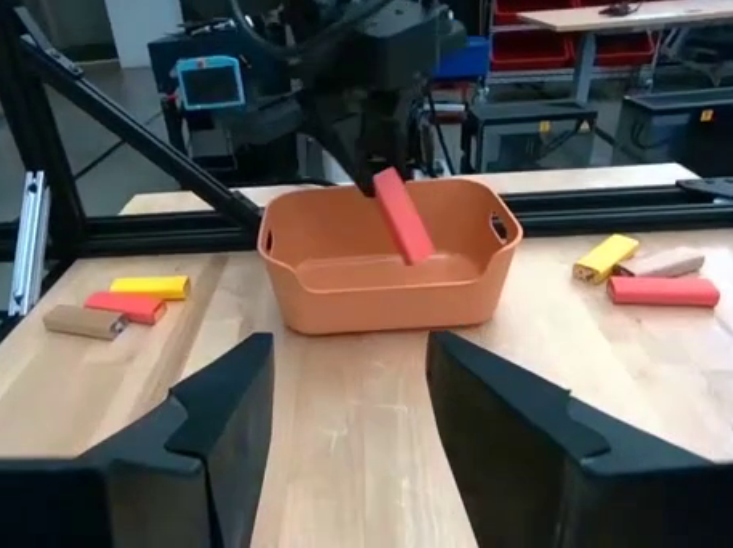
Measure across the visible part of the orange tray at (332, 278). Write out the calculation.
Physical size ≈ 18.2 cm
Opposite edges: (266, 263), (514, 249)
Apparent size = √((514 − 266)² + (263 − 249)²) = 248 px
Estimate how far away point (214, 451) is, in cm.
6.1
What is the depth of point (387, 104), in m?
0.36
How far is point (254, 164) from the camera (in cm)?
283.1
